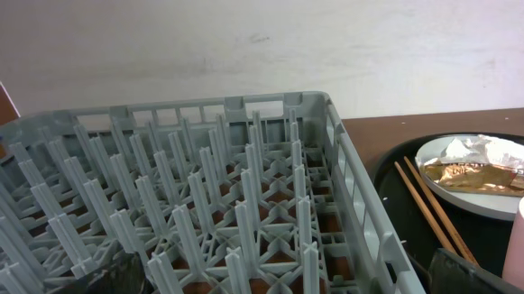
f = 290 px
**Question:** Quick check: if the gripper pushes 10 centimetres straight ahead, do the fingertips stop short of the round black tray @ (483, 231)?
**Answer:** yes

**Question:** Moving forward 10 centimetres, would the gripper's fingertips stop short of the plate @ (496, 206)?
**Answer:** yes

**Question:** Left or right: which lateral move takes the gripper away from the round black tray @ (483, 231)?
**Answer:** left

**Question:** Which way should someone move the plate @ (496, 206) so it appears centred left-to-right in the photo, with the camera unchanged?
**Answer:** left

